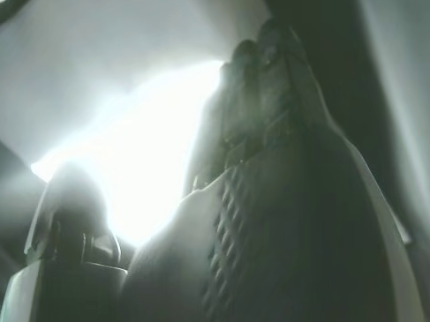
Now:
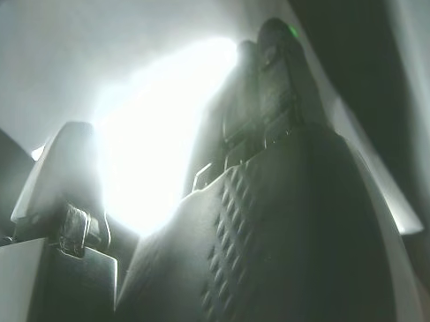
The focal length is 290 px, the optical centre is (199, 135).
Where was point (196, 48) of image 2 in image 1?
[191, 69]
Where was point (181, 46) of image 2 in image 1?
[177, 67]
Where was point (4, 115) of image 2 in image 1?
[6, 129]
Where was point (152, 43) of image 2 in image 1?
[150, 64]
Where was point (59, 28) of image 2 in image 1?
[63, 49]
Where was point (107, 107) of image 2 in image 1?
[106, 122]
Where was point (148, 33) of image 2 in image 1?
[147, 55]
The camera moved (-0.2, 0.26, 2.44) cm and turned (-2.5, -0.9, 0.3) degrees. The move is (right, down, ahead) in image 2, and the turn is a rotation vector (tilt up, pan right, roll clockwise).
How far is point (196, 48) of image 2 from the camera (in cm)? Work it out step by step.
Match in image 1: (191, 69)
Lens distortion: small
Corrected for the turn = (191, 69) rotated by (2.5, 0.9, -0.3) degrees = (195, 56)
Disparity in y = 56 - 48 = 8 px, too small to triangulate
Estimated depth: about 36.5 cm
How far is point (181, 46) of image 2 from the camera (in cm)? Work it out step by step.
Match in image 1: (177, 67)
Lens distortion: small
Corrected for the turn = (177, 67) rotated by (2.5, 0.9, -0.3) degrees = (181, 54)
Disparity in y = 54 - 46 = 8 px, too small to triangulate
Estimated depth: about 36.7 cm
